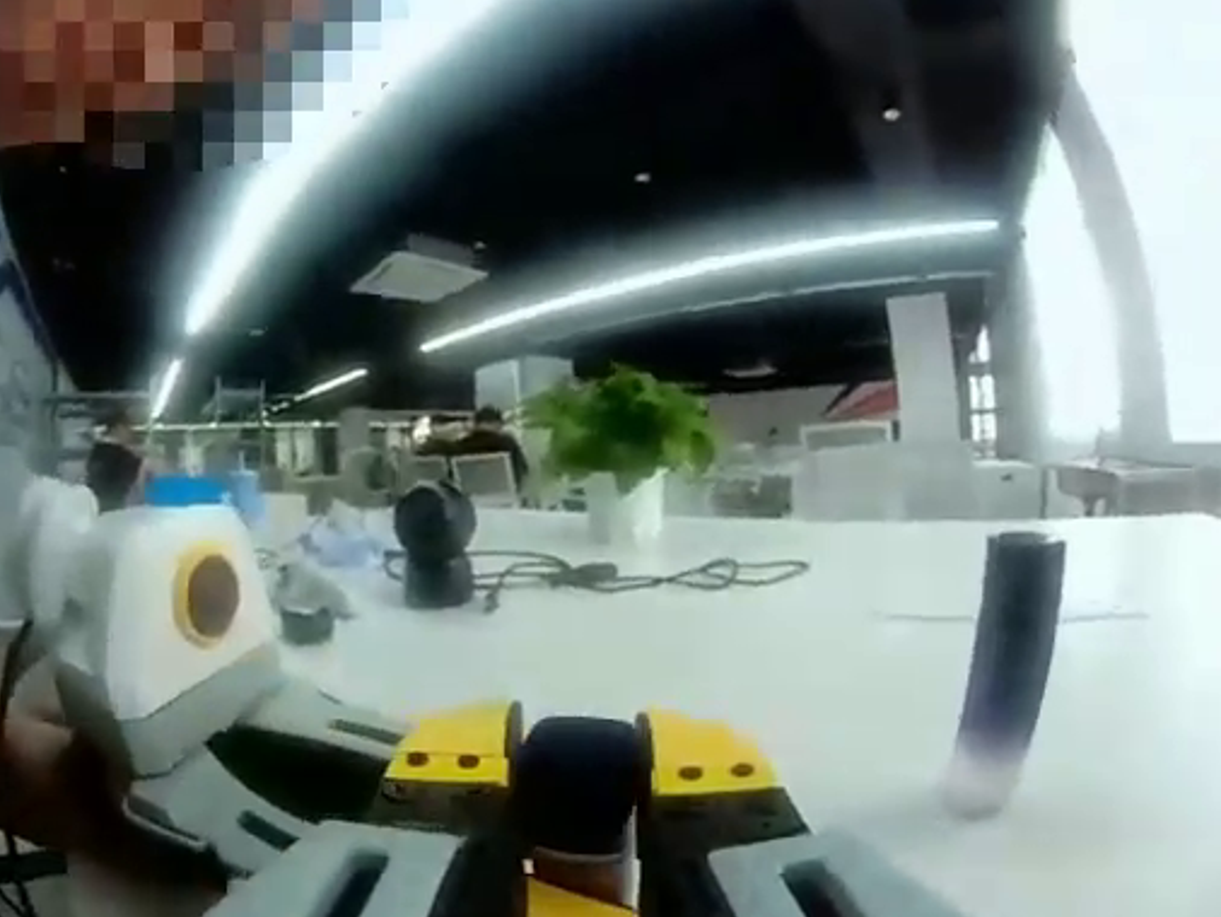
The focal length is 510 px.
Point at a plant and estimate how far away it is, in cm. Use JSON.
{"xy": [631, 425], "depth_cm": 86.6}
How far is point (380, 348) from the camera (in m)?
5.50
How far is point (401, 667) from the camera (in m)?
0.36
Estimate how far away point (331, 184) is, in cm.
268.4
